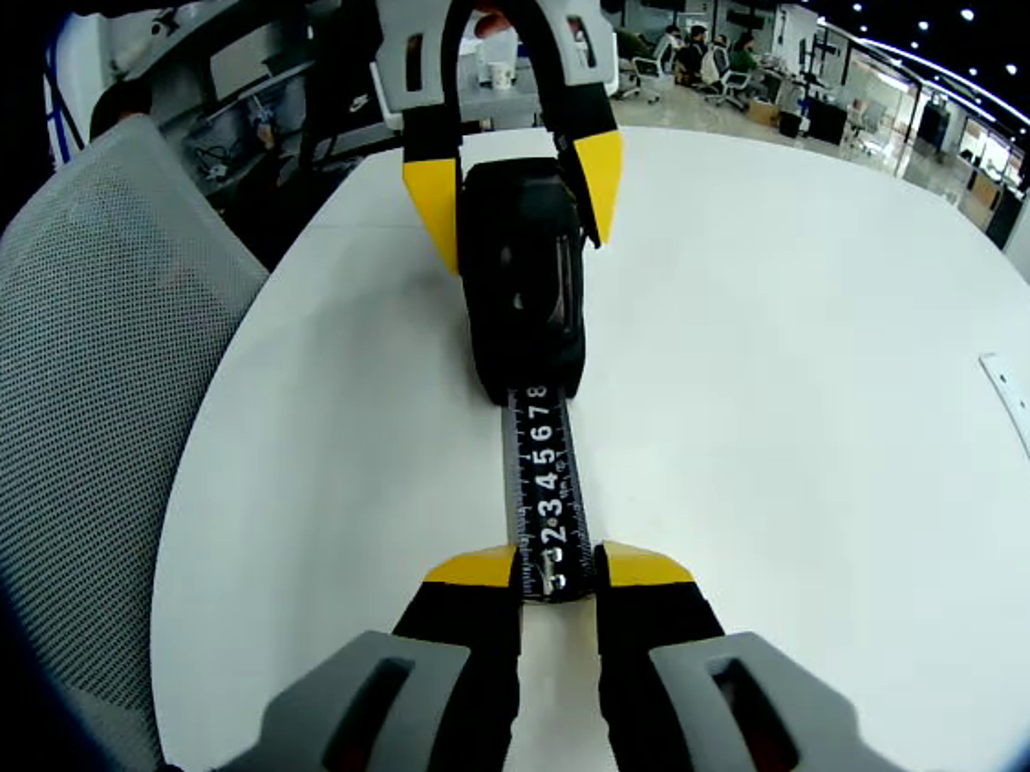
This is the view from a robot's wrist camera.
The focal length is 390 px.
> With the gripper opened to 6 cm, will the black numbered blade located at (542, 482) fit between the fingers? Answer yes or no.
yes
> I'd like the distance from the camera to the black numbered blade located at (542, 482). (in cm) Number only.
12.9
